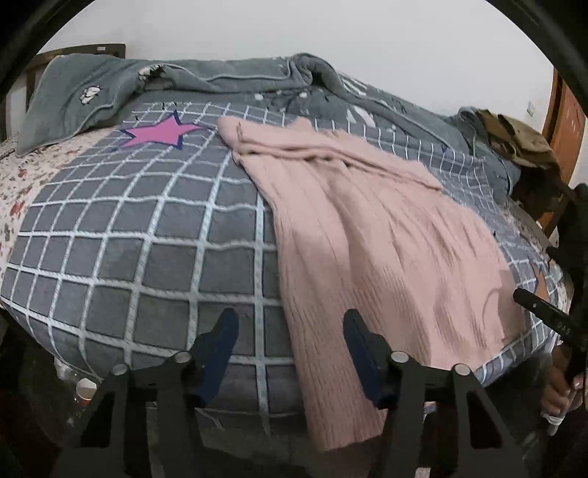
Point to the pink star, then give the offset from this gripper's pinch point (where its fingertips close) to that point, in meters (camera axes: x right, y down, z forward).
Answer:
(162, 132), offset (-0.212, -0.239, 0.159)

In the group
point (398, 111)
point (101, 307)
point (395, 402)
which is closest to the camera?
point (395, 402)

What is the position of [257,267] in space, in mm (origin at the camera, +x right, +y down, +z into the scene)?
(-23, 8, 153)

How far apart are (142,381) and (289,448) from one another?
10.7cm

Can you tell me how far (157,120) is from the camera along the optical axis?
322 mm

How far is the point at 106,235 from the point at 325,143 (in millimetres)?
274

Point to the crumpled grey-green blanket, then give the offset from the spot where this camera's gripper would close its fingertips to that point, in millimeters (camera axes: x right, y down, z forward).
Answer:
[221, 81], offset (-166, -453, 273)

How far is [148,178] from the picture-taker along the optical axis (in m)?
0.18

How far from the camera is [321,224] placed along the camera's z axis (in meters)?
0.17

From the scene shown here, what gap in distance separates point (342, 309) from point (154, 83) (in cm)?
61.7

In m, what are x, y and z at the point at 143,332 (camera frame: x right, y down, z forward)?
(-0.091, 0.047, 0.113)

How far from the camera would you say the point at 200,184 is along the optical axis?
0.612ft

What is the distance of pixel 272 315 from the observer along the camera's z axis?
14.2 centimetres

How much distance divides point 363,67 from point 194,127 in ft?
2.62

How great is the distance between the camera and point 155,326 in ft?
0.39

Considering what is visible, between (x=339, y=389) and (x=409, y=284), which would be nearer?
(x=339, y=389)

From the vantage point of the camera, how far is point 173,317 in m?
0.12

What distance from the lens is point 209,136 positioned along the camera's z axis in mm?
305

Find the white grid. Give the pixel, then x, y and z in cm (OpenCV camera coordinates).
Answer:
(147,235), at (-10.6, -1.5, 14.3)

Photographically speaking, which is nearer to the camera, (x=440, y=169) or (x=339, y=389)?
(x=339, y=389)
